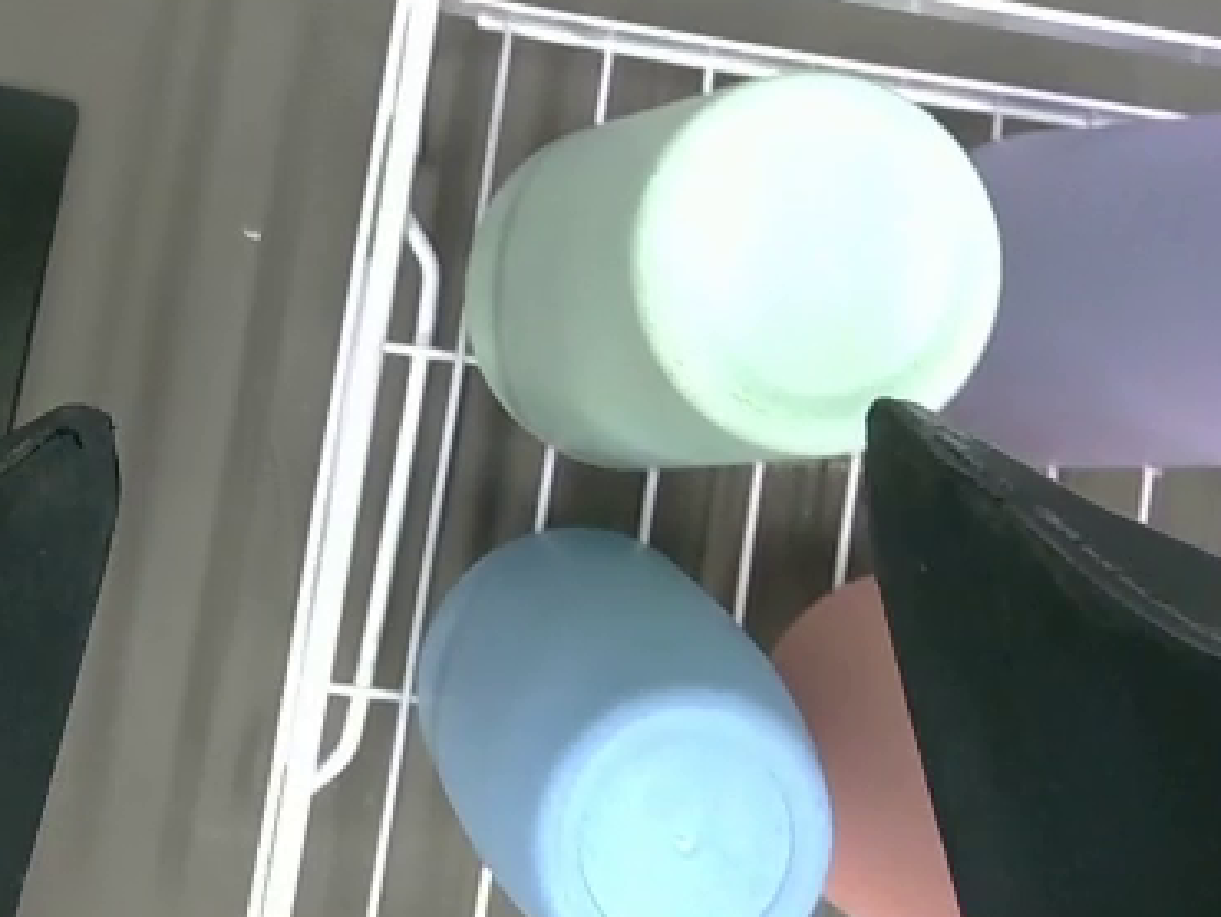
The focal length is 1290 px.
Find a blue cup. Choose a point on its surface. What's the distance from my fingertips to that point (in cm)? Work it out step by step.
Where the fingertips would meet: pixel (483, 435), depth ≈ 14.9 cm
Blue cup: pixel (631, 766), depth ≈ 21.4 cm
Forward = object depth - fingertip depth = 21.4 - 14.9 = 6.5 cm
Right of the fingertips ≈ 2.5 cm
Down from the fingertips ≈ 6.4 cm
Total distance = sqrt(forward^2 + right^2 + down^2) = sqrt(6.5^2 + 2.5^2 + 6.4^2) = 9.5 cm
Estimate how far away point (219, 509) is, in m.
0.356
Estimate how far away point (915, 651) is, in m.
0.129
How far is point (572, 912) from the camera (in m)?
0.212
